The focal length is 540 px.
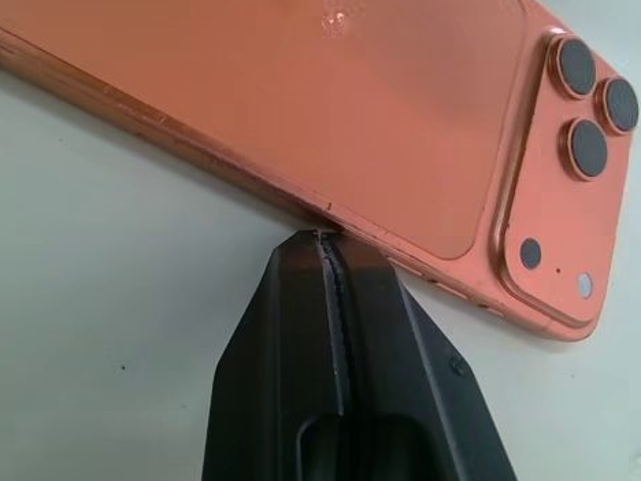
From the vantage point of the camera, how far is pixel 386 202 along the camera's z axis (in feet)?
0.341

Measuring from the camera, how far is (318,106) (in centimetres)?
9.7

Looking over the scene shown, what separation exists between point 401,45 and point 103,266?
72mm

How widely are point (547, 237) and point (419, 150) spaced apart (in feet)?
0.133

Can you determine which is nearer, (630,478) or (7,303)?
(7,303)

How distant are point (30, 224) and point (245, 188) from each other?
0.036 metres

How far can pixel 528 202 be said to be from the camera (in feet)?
0.408

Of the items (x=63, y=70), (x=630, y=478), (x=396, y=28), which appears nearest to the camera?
(x=63, y=70)

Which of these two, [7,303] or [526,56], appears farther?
[526,56]

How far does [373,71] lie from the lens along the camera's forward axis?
4.12 inches

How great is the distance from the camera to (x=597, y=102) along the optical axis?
142 millimetres

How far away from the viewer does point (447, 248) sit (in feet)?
0.366

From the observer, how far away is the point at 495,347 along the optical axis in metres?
0.129

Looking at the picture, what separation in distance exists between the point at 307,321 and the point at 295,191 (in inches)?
1.23

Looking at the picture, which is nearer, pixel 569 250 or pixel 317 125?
pixel 317 125

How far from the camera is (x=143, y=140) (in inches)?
3.38

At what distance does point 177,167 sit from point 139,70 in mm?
17

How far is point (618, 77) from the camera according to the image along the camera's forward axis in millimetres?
149

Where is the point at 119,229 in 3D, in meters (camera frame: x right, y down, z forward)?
(-0.034, -0.002, 0.088)

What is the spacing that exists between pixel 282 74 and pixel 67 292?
0.169ft

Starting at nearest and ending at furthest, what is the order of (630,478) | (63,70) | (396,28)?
(63,70)
(396,28)
(630,478)

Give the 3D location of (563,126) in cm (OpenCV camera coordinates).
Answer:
(5.8, -2.8, 13.4)

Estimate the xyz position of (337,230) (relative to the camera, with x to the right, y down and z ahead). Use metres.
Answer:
(0.003, -0.002, 0.100)
